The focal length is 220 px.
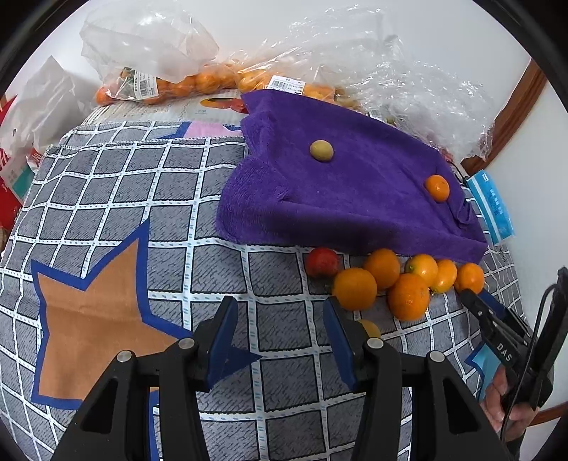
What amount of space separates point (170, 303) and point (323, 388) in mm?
113

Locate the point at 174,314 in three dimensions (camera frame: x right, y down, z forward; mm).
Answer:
(-66, 43, 121)

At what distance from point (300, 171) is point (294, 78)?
0.20m

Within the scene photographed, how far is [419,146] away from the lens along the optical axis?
0.967ft

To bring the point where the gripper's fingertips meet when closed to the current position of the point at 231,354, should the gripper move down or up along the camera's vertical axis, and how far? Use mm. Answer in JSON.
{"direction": "down", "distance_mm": 30}

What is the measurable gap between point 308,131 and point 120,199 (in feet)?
0.73

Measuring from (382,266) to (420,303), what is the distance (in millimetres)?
46

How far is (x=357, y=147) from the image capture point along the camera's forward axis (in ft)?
0.87

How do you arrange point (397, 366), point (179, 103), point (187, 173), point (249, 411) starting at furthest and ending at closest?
point (179, 103) → point (187, 173) → point (249, 411) → point (397, 366)

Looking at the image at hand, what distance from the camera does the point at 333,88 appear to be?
0.29 metres

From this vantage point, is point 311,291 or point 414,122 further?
point 414,122

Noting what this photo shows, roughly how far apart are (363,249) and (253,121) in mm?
157

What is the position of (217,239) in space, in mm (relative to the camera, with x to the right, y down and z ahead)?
(-44, -5, 148)

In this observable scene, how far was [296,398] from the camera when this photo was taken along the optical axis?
0.366 ft

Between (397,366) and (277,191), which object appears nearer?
(397,366)

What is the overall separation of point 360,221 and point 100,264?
195 millimetres

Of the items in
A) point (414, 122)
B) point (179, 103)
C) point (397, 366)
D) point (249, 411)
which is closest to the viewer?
point (397, 366)

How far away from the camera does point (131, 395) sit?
46 mm

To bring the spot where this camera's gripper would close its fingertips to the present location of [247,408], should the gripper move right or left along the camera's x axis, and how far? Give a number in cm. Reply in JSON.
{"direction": "left", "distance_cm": 1.9}

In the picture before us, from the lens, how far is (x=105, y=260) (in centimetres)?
12.1

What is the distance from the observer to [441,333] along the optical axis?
165mm

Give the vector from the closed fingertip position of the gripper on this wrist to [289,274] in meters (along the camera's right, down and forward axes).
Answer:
(0.007, -0.015, 0.026)

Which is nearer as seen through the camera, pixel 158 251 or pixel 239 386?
pixel 239 386

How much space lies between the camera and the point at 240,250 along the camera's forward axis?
0.516 feet

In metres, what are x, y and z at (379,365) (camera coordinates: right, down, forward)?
(0.034, 0.042, 0.062)

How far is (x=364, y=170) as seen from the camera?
0.24m

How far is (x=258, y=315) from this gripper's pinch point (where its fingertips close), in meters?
0.02
